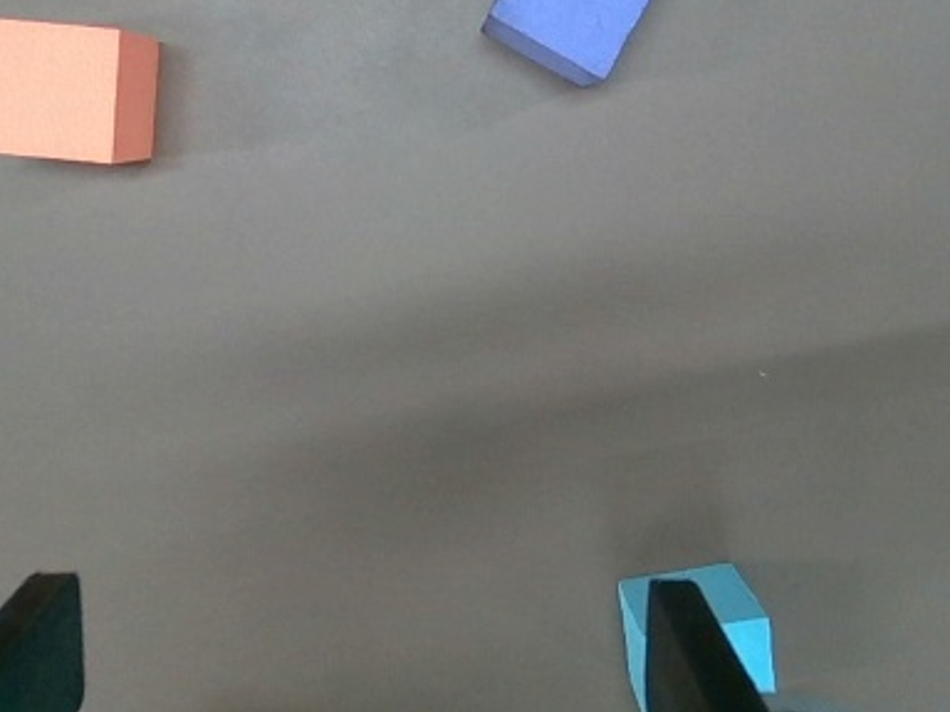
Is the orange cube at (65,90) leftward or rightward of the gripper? left
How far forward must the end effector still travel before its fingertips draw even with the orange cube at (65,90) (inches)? 10.4 inches
